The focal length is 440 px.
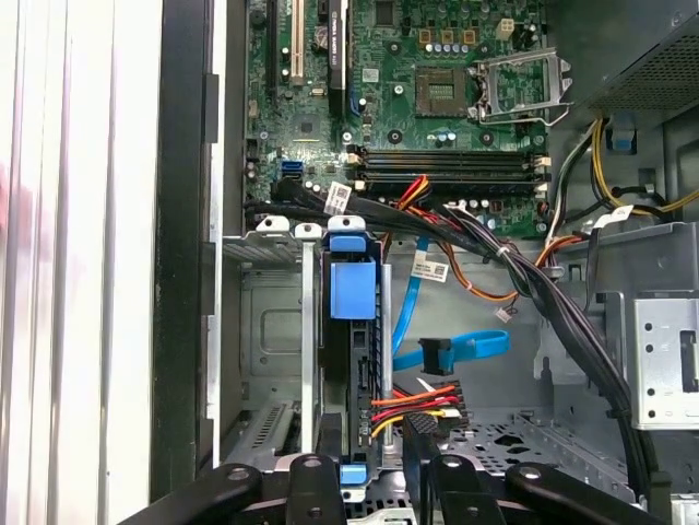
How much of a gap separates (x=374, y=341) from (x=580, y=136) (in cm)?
27.8

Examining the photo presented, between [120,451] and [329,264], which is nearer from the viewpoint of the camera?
[329,264]

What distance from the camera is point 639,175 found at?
363mm

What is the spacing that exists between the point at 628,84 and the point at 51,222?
1.465 ft

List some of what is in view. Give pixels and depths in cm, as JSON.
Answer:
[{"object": "motherboard", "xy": [437, 98], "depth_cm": 35.0}, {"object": "disk", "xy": [352, 293], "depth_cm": 20.1}]

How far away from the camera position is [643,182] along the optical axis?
1.190 feet

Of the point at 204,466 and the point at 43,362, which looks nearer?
the point at 204,466

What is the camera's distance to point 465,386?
1.168 feet

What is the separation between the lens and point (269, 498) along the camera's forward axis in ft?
0.337

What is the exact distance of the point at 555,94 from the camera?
0.332m

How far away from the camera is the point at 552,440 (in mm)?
294

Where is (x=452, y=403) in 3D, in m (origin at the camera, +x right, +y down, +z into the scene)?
(0.053, 0.068, 0.216)

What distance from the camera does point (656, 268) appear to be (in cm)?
23.2

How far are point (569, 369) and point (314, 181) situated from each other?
0.232 metres

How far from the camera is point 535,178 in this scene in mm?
336

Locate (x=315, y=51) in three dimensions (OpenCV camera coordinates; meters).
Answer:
(-0.026, -0.174, 0.349)

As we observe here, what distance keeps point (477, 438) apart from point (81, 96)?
41.9cm

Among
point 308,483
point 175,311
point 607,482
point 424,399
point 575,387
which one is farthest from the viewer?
point 575,387
